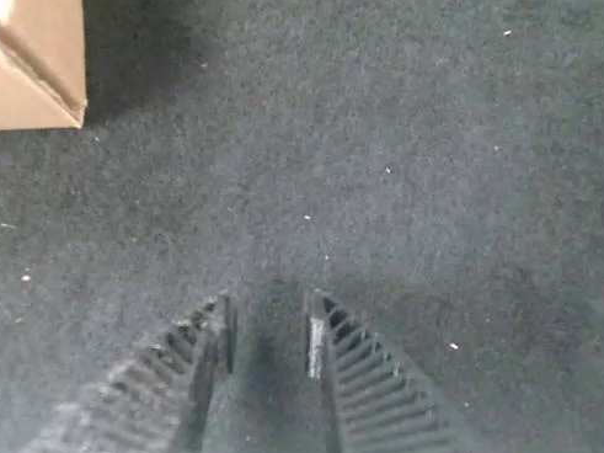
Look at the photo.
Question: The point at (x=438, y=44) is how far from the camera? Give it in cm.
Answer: Maybe 14.2 cm.

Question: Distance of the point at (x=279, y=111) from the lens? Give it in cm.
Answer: Close to 13.8 cm.

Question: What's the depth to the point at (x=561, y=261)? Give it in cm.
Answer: 14.2 cm from the camera.

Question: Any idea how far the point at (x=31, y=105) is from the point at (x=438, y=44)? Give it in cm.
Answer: Roughly 9.7 cm.

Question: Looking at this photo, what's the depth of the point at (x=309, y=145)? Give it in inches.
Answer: Roughly 5.4 in.

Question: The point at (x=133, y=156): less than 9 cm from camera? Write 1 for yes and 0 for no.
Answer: 0

